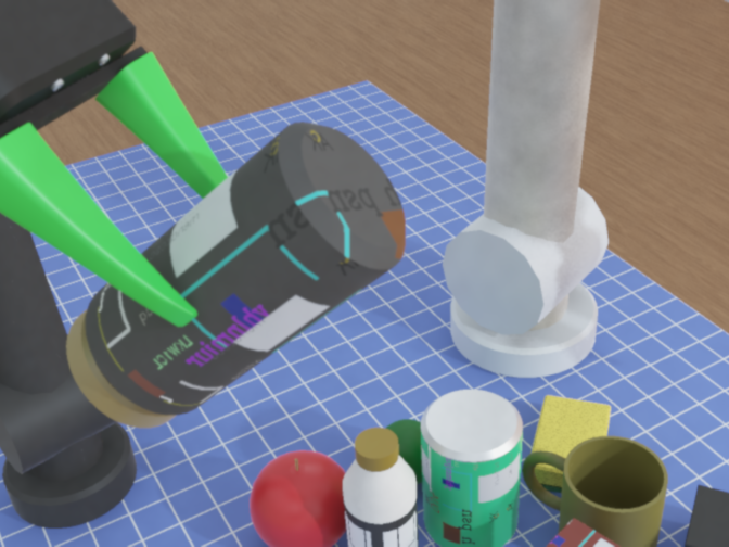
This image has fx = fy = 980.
In this image, the depth of the bottle at pixel (380, 494) is roughly 0.672 meters.
The depth of the spot at (305, 519) is 0.715 meters.
The distance from the camera to the can at pixel (471, 469) exceeds that to the spot at (80, 78) by 0.292 meters.
